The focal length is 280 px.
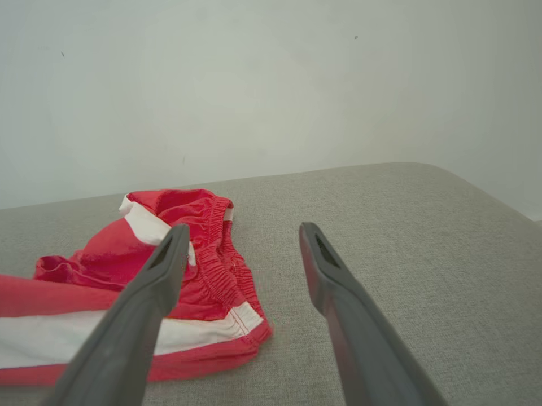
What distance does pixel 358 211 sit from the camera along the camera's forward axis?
1.144ft

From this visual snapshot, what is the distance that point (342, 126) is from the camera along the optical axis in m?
0.630

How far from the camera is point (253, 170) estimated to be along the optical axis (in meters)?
0.659

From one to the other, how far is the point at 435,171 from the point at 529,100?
35.4cm

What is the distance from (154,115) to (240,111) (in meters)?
0.185

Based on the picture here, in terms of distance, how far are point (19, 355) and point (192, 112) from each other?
52.6 cm

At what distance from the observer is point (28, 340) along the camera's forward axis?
0.172 meters

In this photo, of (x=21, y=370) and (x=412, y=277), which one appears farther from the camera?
(x=412, y=277)

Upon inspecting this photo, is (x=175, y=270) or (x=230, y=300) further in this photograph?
(x=230, y=300)

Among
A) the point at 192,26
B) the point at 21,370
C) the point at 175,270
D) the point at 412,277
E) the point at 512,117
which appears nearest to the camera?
the point at 175,270

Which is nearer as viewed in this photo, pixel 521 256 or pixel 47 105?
pixel 521 256

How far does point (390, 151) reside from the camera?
658 millimetres

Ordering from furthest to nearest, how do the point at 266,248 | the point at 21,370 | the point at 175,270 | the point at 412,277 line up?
the point at 266,248
the point at 412,277
the point at 21,370
the point at 175,270

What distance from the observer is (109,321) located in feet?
0.211

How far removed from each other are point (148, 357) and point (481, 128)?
0.791 metres

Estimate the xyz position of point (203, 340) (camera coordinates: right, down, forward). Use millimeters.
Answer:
(-48, 98, 187)

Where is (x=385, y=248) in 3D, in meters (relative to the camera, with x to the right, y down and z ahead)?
(0.116, 0.047, 0.282)

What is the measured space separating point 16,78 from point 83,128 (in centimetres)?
15.9

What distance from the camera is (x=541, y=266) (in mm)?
249

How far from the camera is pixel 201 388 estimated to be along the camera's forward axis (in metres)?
0.175

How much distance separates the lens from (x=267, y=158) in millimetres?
650

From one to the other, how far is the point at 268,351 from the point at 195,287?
0.236 ft

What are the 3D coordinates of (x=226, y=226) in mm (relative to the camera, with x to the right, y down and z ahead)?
(-51, 28, 317)
